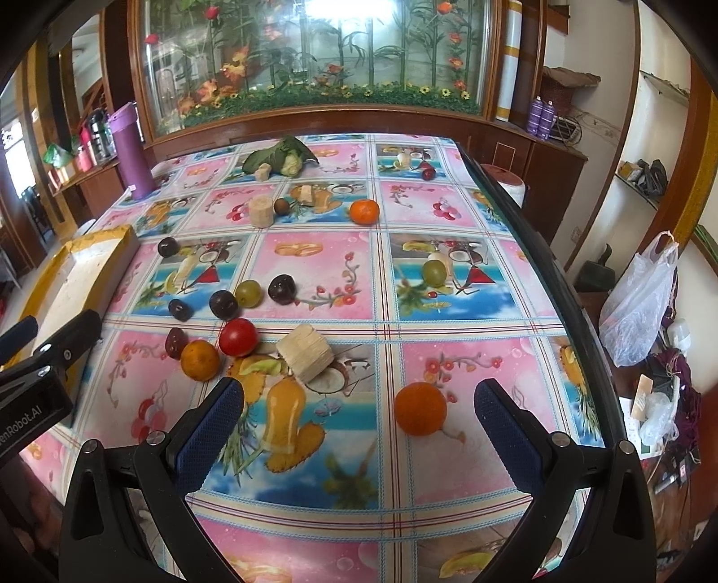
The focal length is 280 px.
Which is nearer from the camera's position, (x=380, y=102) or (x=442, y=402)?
(x=442, y=402)

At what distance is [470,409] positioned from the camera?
0.176m

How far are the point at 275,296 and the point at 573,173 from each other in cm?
160.1

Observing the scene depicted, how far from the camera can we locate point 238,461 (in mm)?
149

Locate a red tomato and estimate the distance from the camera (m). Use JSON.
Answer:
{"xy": [238, 337], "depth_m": 0.189}

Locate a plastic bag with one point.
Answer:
(642,305)

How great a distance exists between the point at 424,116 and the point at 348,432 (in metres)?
1.314

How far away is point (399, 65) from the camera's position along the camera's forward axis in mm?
939

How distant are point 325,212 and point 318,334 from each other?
214 mm

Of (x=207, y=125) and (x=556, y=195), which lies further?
(x=556, y=195)

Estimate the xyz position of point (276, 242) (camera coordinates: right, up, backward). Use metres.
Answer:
(-0.092, 0.064, -0.301)

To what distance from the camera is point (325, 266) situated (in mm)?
275

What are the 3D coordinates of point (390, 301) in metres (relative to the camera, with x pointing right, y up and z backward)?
(0.030, -0.002, -0.246)

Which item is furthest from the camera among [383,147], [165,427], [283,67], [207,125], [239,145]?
[207,125]

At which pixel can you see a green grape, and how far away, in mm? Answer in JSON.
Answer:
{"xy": [248, 293], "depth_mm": 229}

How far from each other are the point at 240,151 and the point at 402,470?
632 mm

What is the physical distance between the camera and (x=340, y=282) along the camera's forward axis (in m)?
0.261

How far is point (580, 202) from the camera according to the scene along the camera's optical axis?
1086 millimetres

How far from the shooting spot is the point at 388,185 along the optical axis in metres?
0.402

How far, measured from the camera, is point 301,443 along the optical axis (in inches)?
6.34
